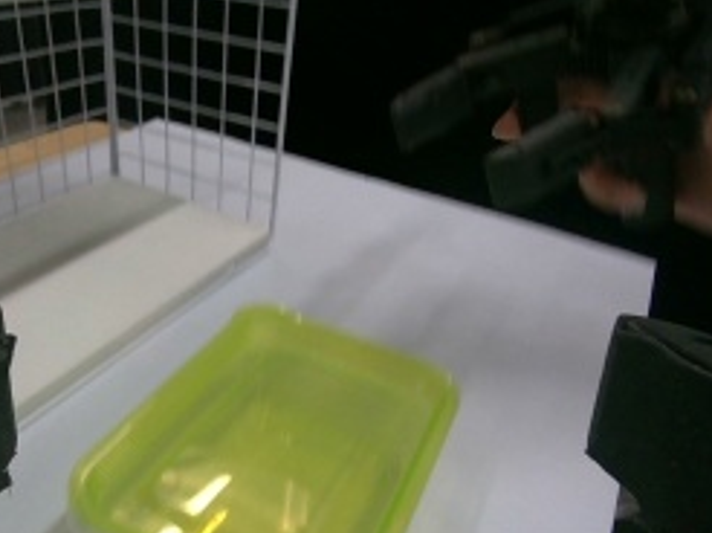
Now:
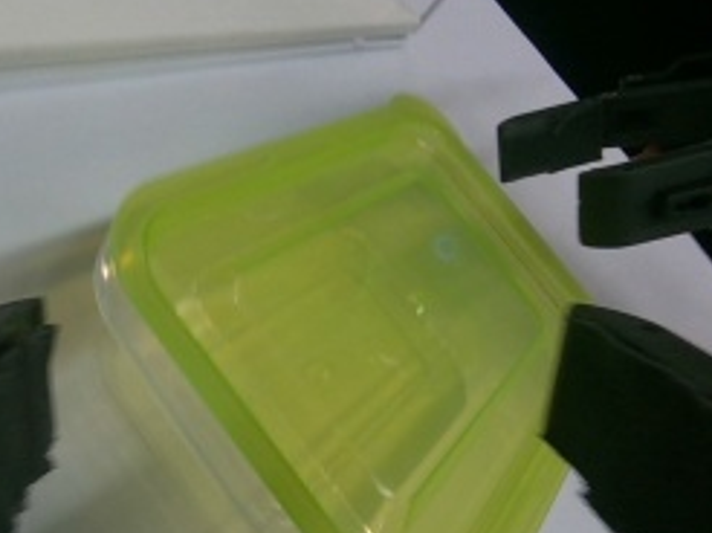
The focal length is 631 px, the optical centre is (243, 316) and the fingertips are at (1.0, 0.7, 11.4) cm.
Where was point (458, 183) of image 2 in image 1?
[306, 342]
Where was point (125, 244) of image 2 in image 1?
[85, 512]
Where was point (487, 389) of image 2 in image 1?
[413, 458]
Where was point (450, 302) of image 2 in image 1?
[356, 423]
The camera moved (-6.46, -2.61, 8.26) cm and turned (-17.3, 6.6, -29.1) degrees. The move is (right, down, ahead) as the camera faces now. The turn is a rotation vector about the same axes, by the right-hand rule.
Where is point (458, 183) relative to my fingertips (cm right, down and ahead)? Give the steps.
Match in image 1: (306, 342)
Lens distortion: small
Without the rotation = (306, 342) rotated by (17.3, -6.6, 29.1) degrees = (264, 166)
Shift in x = 264 - 458 = -194 px
Pixels from centre = 264 - 243 = 21 px
Depth = (focal length · move right - pixels from centre · move ahead) / shift = (631 · (-6.46) - 21 · 8.26) / (-194) = (-4076.26 - 173.46) / (-194) = -4249.72 / (-194) = 21.9 cm
Right of the camera = (x - centre x) · depth / focal length = (458 - 243) · 21.9 / 631 = 7.5 cm
Down from the camera = (y - centre y) · depth / focal length = (183 - 316) · 21.9 / 631 = -4.6 cm
From the fingertips = (right, down, depth) - fingertips = (7.5, -4.6, 21.9) - (1.0, 0.7, 11.4) = (6.5, -5.3, 10.5) cm
Would the fingertips close on that exact spot? no
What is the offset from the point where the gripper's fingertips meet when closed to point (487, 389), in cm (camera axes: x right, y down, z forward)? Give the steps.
Match in image 1: (413, 458)
Lens distortion: small
Without the rotation = (413, 458) rotated by (17.3, -6.6, 29.1) degrees = (296, 315)
Shift in x = 296 - 487 = -191 px
Pixels from centre = 296 - 243 = 53 px
Depth = (focal length · move right - pixels from centre · move ahead) / shift = (631 · (-6.46) - 53 · 8.26) / (-191) = (-4076.26 - 437.78) / (-191) = -4514.04 / (-191) = 23.6 cm
Right of the camera = (x - centre x) · depth / focal length = (487 - 243) · 23.6 / 631 = 9.1 cm
Down from the camera = (y - centre y) · depth / focal length = (389 - 316) · 23.6 / 631 = 2.7 cm
From the fingertips = (right, down, depth) - fingertips = (9.1, 2.7, 23.6) - (1.0, 0.7, 11.4) = (8.1, 2.0, 12.2) cm
Would the fingertips close on that exact spot? no
